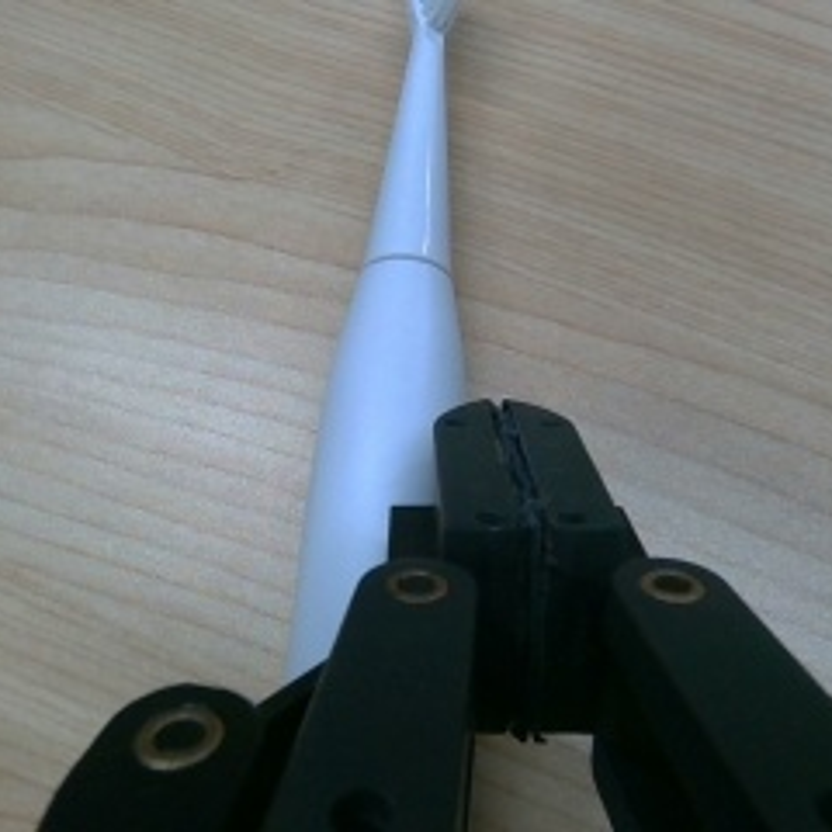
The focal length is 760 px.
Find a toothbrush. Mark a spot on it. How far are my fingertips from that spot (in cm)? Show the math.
Where the fingertips would meet: pixel (491, 459), depth ≈ 11.2 cm
Toothbrush: pixel (400, 331), depth ≈ 11.0 cm
Forward = object depth - fingertip depth = 11.0 - 11.2 = -0.2 cm
Right of the fingertips ≈ -1.3 cm
Down from the fingertips ≈ -1.9 cm
Straight-line distance = sqrt(forward^2 + right^2 + down^2) = sqrt((-0.2)^2 + (-1.3)^2 + (-1.9)^2) = 2.3 cm
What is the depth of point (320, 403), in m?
0.137
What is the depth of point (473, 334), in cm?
14.0
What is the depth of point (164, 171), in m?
0.158
